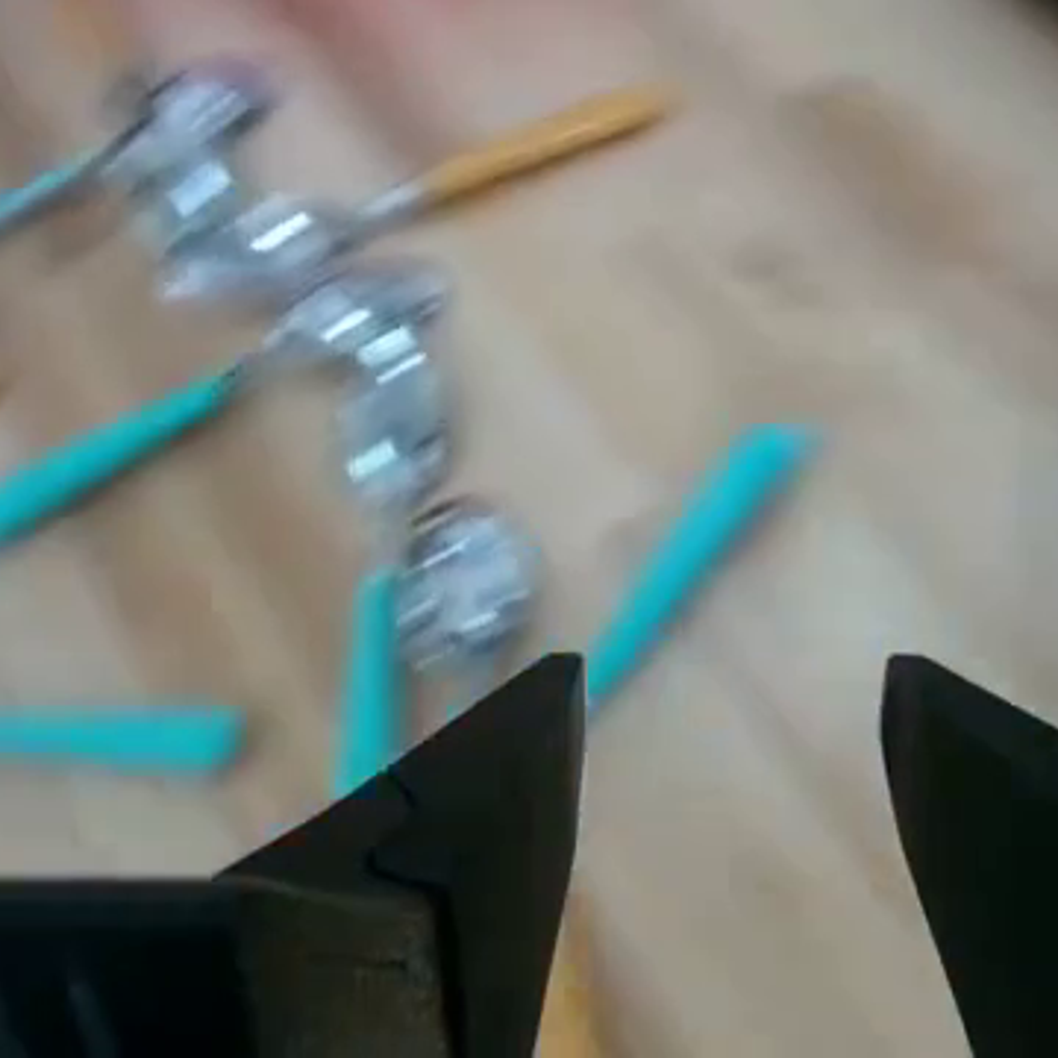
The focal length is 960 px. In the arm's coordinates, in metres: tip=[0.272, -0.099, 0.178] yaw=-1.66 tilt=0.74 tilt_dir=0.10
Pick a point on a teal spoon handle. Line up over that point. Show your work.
Teal spoon handle: at (116, 445)
Going straight down, the gripper lands at: (789, 814)
Gap right in the picture ≈ -0.230 m
Gap up in the picture ≈ 0.125 m
Picture right, in the arm's axes = (cos(yaw), sin(yaw)) = (cos(-1.66), sin(-1.66)) = (-0.089, -0.996)
Picture up, in the arm's axes = (-sin(yaw), cos(yaw)) = (0.996, -0.089)
Move = gap right * picture right + gap up * picture up = -0.230 * (-0.089, -0.996) + 0.125 * (0.996, -0.089) = (0.145, 0.218) m
New position = tip + move = (0.272, -0.099) + (0.145, 0.218) = (0.417, 0.119) m
Length of the move = sqrt(0.145^2 + 0.218^2) = 0.262 m
Lined up already (within 0.02 m)? 0.262 >= 0.02, so no
